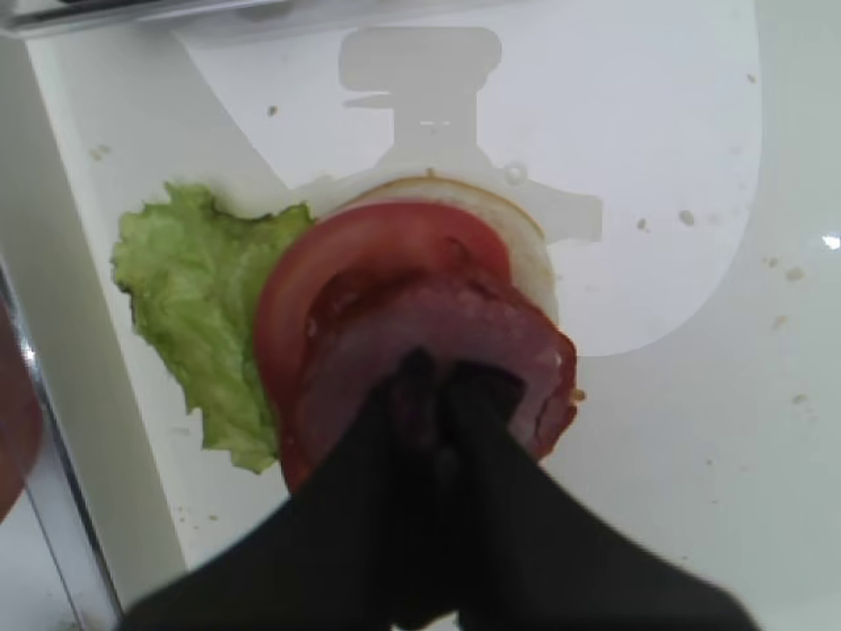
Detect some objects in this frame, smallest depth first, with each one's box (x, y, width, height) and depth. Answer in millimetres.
- pink ham slice: [289, 271, 287, 194], 136 mm
- red tomato slice: [254, 201, 257, 216], 140 mm
- round bread slice: [340, 176, 218, 147], 155 mm
- red tomato slice: [0, 305, 42, 217], 164 mm
- green lettuce leaf: [112, 184, 201, 288], 164 mm

